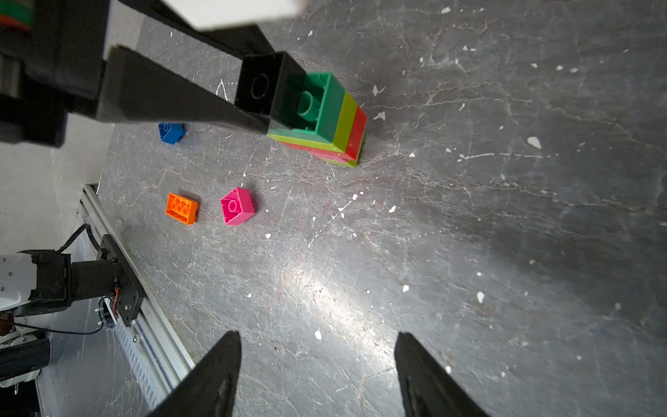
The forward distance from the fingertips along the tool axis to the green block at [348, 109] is 109 mm.
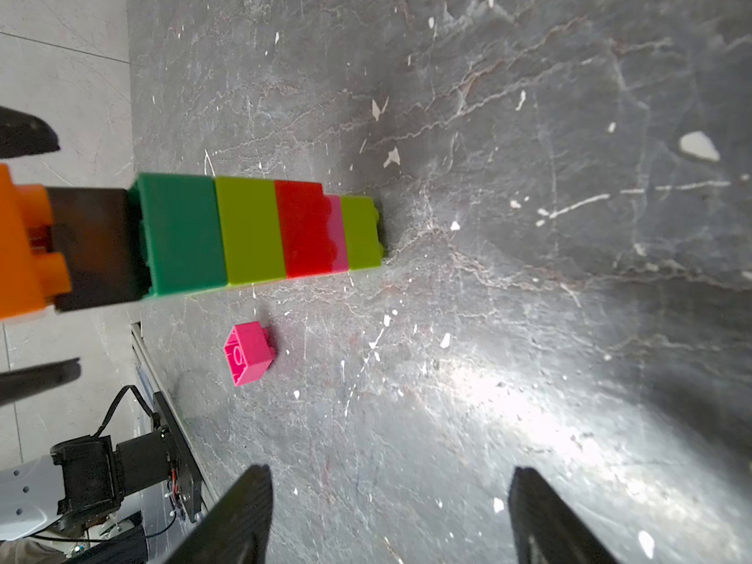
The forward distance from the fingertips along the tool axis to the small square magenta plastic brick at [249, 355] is 148 mm.
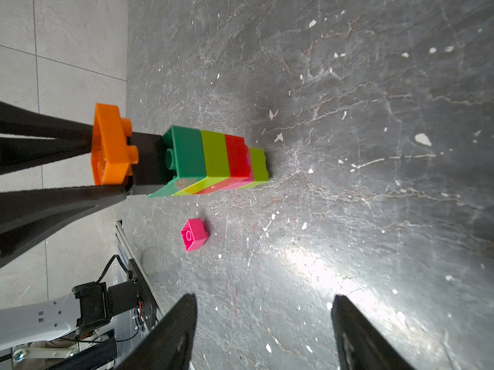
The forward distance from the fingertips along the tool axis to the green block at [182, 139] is 66 mm.
